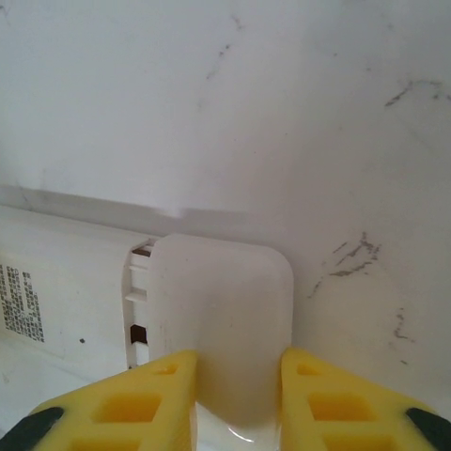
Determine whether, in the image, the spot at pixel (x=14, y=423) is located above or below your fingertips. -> below
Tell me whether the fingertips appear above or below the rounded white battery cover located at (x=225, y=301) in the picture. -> below
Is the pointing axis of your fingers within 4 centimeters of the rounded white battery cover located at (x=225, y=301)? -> yep
